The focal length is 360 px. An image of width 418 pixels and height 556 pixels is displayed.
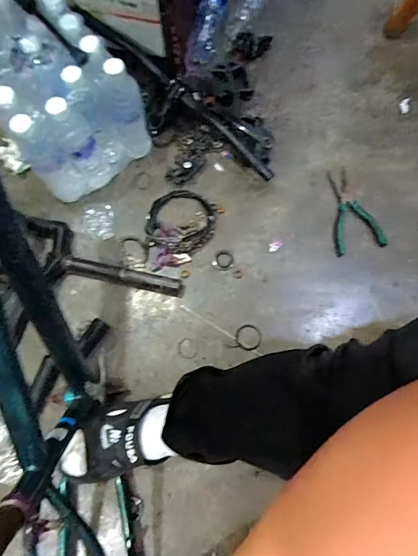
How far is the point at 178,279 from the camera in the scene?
72.1 cm

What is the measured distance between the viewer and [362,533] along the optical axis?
124 millimetres

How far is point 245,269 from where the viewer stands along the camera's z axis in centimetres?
73.6

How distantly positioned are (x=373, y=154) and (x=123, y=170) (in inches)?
21.35

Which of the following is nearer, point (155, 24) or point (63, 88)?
point (63, 88)

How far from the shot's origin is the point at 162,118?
2.525 feet

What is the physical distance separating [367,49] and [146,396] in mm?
925

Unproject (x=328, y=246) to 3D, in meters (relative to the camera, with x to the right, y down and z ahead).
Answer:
(0.243, -0.064, 0.744)

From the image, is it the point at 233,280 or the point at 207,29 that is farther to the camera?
the point at 207,29

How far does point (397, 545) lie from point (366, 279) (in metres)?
0.667

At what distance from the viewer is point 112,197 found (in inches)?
29.93

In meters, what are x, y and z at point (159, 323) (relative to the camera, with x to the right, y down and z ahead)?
(-0.100, 0.091, 0.708)

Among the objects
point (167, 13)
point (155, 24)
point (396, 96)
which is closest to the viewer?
point (167, 13)

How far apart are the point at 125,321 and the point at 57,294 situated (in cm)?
14.8

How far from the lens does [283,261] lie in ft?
2.428

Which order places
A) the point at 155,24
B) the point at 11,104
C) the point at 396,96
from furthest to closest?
the point at 396,96, the point at 155,24, the point at 11,104

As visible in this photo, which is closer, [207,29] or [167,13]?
[167,13]

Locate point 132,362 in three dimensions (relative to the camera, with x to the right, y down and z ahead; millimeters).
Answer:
(-150, 166, 689)

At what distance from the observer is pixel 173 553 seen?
1.961 ft

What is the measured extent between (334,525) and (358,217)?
71.2 cm

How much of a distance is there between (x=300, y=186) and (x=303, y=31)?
0.386 m

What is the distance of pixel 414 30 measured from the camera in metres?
0.859

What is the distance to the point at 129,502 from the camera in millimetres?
620
